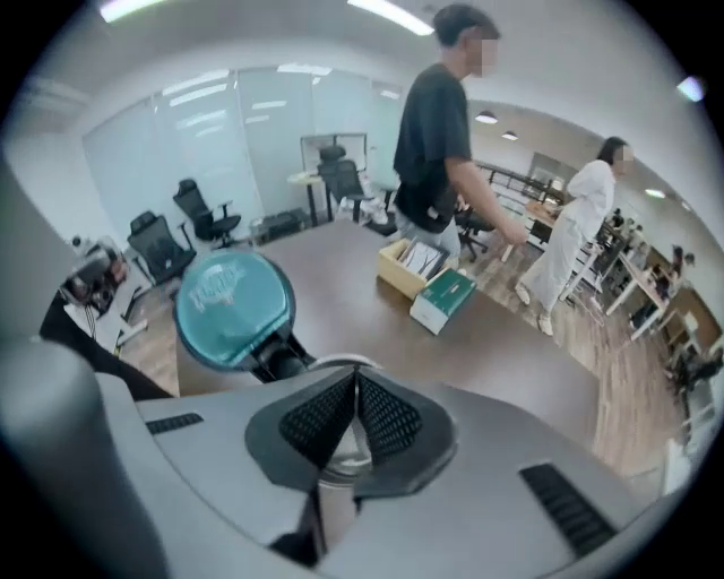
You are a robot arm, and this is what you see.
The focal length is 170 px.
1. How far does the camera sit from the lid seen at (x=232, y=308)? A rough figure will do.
roughly 4in
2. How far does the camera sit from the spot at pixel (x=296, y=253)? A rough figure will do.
roughly 25in
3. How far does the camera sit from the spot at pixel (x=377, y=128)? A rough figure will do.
roughly 108in
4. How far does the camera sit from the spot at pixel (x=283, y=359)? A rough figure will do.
roughly 5in
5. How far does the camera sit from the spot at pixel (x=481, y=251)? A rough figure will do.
roughly 79in
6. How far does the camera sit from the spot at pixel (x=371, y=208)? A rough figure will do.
roughly 60in
